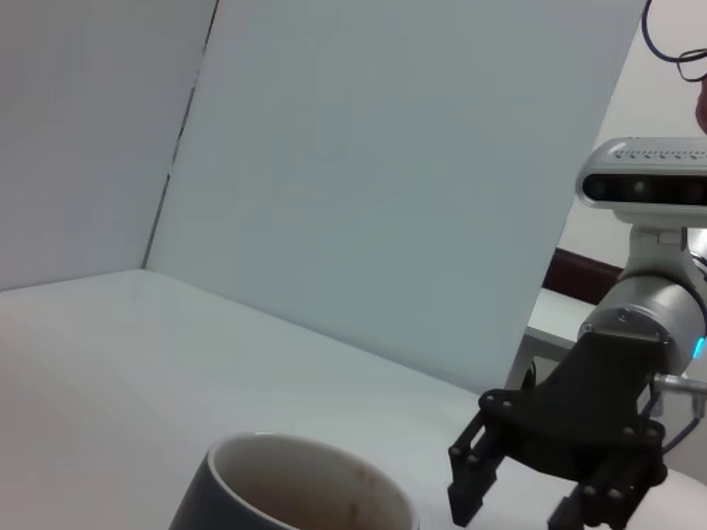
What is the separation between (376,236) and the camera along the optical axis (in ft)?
2.807

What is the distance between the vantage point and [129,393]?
0.566 metres

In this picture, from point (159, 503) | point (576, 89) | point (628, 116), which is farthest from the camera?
point (628, 116)

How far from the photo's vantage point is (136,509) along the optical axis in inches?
16.81

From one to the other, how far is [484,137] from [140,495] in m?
0.507

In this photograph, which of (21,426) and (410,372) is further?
(410,372)

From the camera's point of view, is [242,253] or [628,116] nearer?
[242,253]

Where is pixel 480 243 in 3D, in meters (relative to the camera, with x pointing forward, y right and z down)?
(0.836, 0.121, -0.020)

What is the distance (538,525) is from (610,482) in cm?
14.2

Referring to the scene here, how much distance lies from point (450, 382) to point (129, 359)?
349mm

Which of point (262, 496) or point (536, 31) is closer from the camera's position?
point (262, 496)

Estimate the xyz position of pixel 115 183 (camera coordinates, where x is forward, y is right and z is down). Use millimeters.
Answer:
(790, -221, -76)

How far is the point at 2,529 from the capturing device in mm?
372

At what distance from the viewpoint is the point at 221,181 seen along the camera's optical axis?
2.891 feet

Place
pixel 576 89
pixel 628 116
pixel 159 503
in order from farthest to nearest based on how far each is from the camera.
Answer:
1. pixel 628 116
2. pixel 576 89
3. pixel 159 503

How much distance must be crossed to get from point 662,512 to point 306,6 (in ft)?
1.800

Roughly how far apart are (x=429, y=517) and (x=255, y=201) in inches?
17.14

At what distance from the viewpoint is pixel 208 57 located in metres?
0.867

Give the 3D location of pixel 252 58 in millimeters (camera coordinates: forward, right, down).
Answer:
(858, -101, -207)

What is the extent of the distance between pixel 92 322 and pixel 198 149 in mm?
265

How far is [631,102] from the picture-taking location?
90.50 inches

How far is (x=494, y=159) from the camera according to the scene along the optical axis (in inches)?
32.42

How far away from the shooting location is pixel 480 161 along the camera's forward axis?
2.710 ft
